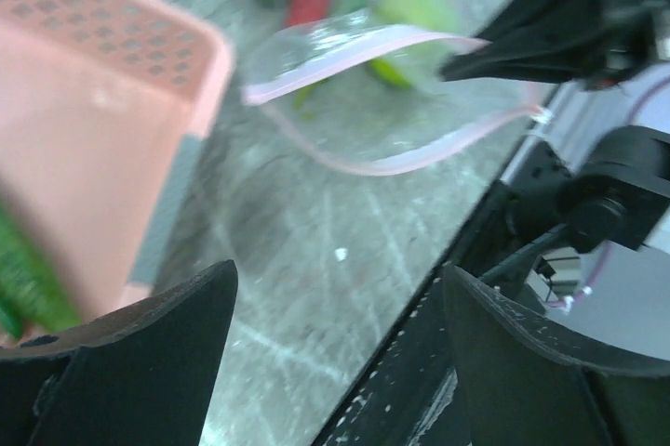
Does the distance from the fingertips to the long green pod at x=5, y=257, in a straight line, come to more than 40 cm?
nope

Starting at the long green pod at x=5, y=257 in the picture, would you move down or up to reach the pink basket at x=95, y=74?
up

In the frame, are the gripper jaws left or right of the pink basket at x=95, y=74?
right

